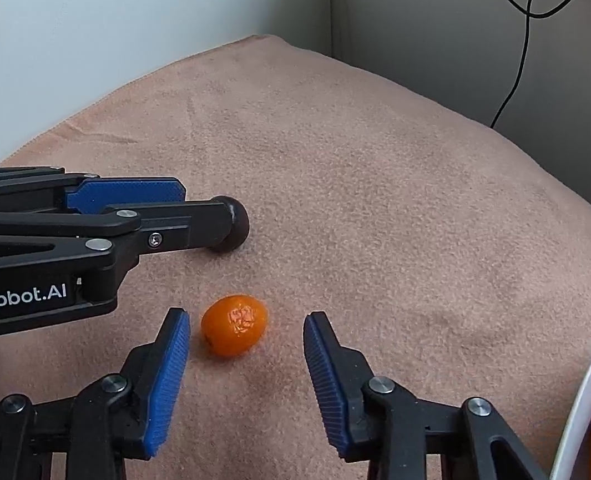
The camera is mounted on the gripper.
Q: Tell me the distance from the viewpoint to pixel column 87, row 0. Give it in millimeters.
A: Somewhere near 191 mm.
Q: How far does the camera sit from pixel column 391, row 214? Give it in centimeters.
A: 17.9 cm, roughly.
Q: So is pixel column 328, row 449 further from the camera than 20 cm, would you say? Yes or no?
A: No
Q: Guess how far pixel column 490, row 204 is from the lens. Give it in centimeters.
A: 18.2 cm from the camera.
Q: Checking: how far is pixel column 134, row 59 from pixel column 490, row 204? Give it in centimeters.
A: About 31.5 cm, straight-line.
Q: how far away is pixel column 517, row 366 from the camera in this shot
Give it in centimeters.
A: Maybe 12.6 cm.
